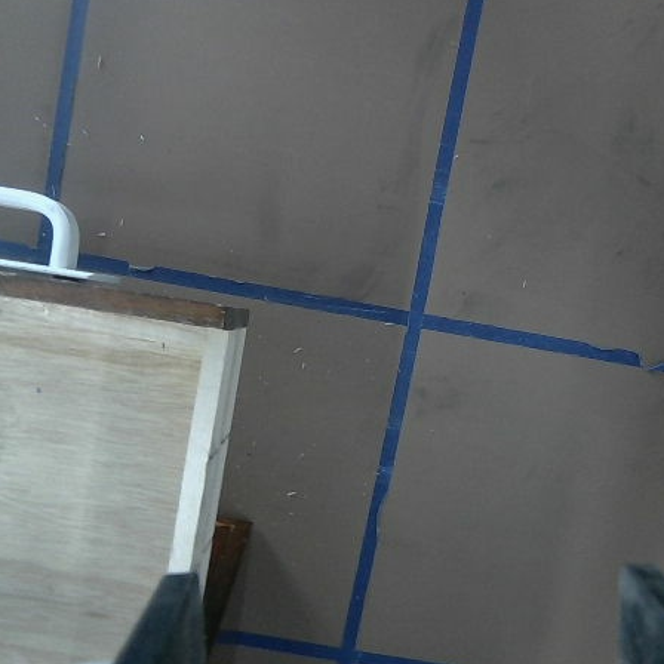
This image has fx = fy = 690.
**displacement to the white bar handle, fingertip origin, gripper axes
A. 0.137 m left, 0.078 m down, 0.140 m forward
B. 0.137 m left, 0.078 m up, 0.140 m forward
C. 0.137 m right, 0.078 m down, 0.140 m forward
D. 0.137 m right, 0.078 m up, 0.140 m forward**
B

